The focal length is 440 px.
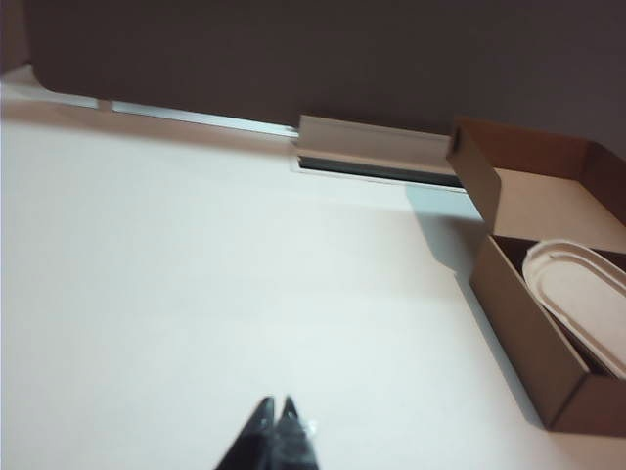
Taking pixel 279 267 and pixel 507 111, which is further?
pixel 507 111

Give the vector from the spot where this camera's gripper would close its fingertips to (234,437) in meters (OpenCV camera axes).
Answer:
(-0.046, 0.090, 0.189)

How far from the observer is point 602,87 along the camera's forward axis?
755 mm

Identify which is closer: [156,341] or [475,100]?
[156,341]

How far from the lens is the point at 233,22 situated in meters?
0.672

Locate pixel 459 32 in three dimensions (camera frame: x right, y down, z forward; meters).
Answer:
(0.214, -0.316, 0.694)

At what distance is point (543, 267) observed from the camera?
44.2 centimetres

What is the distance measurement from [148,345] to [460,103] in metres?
0.640

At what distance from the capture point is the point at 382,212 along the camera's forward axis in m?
0.601

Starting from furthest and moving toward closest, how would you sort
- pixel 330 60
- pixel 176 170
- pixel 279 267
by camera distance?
pixel 330 60 > pixel 176 170 > pixel 279 267

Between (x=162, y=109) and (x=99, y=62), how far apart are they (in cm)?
11.2

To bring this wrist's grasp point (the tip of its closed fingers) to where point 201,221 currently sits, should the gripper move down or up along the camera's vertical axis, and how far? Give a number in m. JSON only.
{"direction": "up", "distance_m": 0.054}

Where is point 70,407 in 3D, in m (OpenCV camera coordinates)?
(-0.158, 0.108, 0.282)

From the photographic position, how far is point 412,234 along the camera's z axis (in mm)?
563

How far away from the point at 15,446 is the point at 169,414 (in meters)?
0.086

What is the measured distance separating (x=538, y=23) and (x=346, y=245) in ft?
1.614

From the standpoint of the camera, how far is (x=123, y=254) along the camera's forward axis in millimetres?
425

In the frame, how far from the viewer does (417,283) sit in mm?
470

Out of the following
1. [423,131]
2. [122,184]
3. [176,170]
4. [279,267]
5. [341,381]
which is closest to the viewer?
[341,381]

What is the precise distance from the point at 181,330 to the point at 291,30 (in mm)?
514

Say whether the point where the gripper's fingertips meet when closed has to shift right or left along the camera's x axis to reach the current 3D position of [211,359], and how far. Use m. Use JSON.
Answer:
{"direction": "left", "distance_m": 0.073}

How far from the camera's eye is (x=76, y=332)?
1.097 feet

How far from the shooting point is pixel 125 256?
1.386 ft

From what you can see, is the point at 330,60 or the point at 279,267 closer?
the point at 279,267

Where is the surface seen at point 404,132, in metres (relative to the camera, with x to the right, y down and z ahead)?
(0.142, -0.177, 0.760)

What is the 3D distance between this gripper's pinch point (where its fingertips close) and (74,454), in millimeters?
228

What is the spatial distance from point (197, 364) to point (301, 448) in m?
0.269
